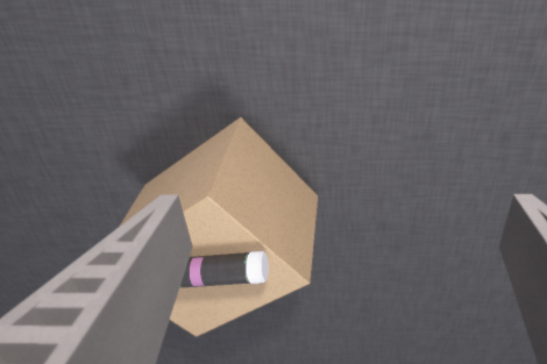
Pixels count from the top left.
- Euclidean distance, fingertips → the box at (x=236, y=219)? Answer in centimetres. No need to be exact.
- Around 15 centimeters
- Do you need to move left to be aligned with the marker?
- Yes
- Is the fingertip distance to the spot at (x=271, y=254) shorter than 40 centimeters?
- Yes
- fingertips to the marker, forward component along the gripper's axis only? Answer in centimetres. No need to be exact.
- Around 8 centimeters
